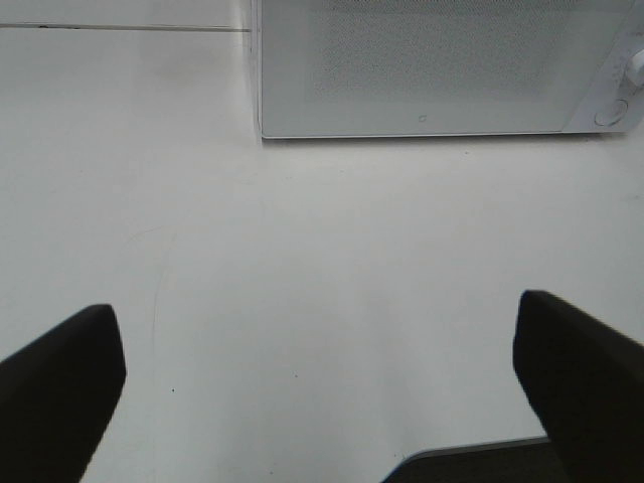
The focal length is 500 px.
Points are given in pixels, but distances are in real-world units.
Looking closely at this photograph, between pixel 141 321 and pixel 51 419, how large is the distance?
321mm

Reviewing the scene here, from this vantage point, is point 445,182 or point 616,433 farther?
point 445,182

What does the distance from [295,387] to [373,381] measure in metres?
0.060

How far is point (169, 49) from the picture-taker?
0.647 metres

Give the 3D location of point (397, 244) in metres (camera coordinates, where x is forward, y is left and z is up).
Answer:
(0.469, -0.074, -0.023)

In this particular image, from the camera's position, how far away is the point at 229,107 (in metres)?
0.582

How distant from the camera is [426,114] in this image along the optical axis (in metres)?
0.533

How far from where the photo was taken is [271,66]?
457mm

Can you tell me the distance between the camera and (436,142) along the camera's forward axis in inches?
22.49

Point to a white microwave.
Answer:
(423, 70)

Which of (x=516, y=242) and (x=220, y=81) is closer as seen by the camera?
(x=516, y=242)

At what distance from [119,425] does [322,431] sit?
5.52 inches

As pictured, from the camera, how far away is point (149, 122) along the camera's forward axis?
552mm

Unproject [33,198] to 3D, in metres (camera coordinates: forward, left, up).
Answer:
(0.468, 0.267, 0.019)

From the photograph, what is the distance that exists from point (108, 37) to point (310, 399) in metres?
0.539

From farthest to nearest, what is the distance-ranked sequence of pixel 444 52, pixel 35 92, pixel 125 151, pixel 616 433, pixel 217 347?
pixel 35 92 → pixel 125 151 → pixel 444 52 → pixel 217 347 → pixel 616 433

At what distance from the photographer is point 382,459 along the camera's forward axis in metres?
0.345

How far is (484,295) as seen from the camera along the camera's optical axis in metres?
0.440
